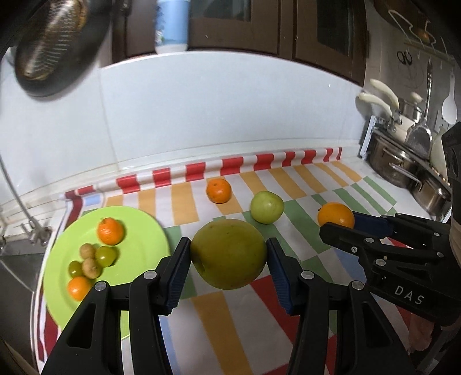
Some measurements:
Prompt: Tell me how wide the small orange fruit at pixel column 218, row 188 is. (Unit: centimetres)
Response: 4.2 cm.

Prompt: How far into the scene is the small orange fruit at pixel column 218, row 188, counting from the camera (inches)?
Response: 11.2 in.

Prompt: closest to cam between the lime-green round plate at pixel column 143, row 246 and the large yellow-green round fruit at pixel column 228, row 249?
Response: The large yellow-green round fruit.

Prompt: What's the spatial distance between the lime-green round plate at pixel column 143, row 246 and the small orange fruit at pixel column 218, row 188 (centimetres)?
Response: 14.7 cm.

